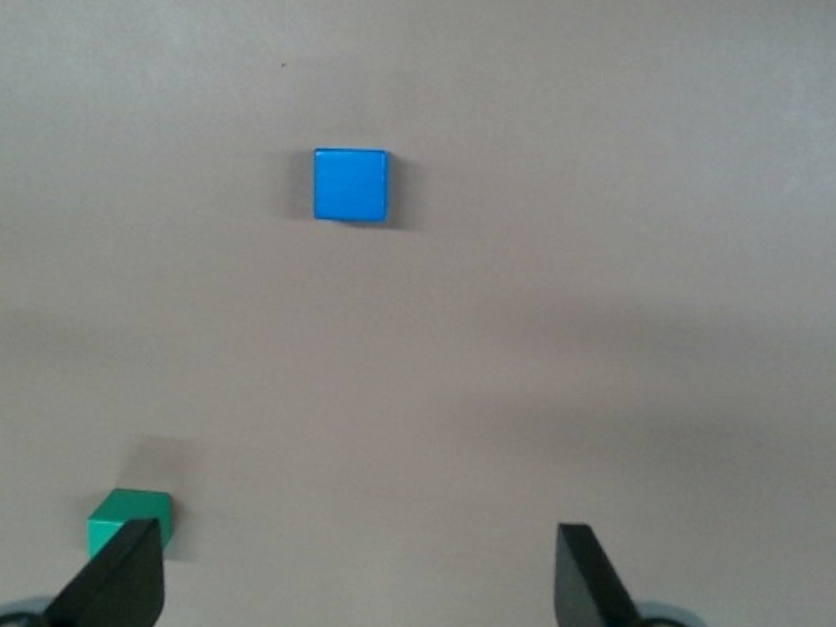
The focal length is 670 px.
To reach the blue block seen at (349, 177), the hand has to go left.
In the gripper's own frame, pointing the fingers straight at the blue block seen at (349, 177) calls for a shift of 2.8 cm left and 10.7 cm up.
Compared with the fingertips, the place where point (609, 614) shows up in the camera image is lower.
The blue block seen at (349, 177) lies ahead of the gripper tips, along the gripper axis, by 31.5 cm.
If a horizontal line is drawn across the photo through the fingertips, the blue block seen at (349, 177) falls above it.
